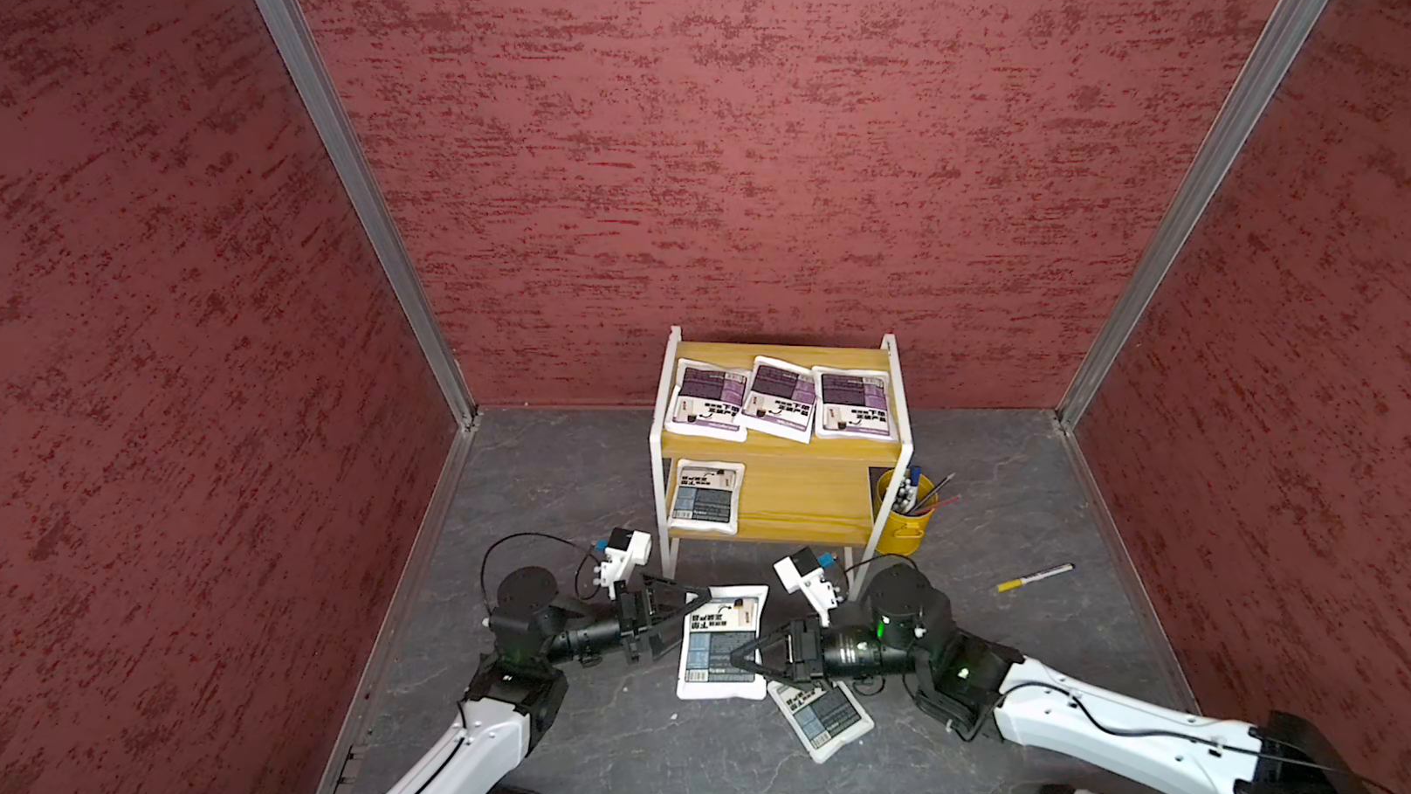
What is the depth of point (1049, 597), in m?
0.99
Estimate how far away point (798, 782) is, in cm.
81.6
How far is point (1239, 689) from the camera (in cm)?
85.5
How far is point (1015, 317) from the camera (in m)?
1.11
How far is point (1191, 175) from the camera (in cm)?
89.9
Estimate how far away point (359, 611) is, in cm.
94.3
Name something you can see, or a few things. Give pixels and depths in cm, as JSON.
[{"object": "yellow pen cup", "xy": [913, 496], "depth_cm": 98.3}]
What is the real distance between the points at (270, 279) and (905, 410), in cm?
77.1
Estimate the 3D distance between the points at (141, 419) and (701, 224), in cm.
70.5
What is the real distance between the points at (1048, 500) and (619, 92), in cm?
93.2
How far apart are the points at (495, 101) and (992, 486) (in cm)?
97.4
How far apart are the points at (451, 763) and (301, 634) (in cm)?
44.2
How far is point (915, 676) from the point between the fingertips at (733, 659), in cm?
19.4
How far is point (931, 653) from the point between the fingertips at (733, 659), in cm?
21.2
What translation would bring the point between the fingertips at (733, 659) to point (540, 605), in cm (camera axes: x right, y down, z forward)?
-18.6, -7.5, -7.6
